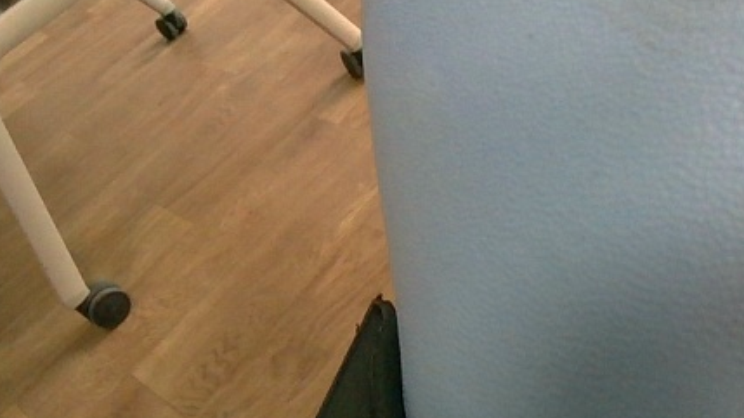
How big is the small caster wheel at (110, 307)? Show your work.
True size ≈ 5.7 cm
Edge pixels: (89, 294), (126, 317)
Size in pixels = √((126 − 89)² + (317 − 294)²) = 44 px
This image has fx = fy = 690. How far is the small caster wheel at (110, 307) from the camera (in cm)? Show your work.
Depth = focal length × true size / size in pixels = 690 × 5.7 / 44 = 89.4 cm
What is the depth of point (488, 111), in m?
0.068
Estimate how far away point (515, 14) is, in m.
0.066
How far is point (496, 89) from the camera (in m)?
0.067
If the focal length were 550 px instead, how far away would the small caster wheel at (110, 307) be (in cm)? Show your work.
Depth = focal length × true size / size in pixels = 550 × 5.7 / 44 = 71.2 cm
